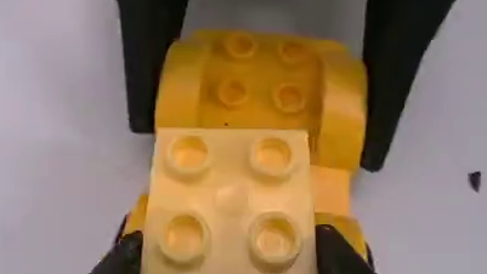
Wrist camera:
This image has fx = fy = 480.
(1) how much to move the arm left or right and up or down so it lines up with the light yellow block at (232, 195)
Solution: 0.0 centimetres to the right, then 1.2 centimetres up.
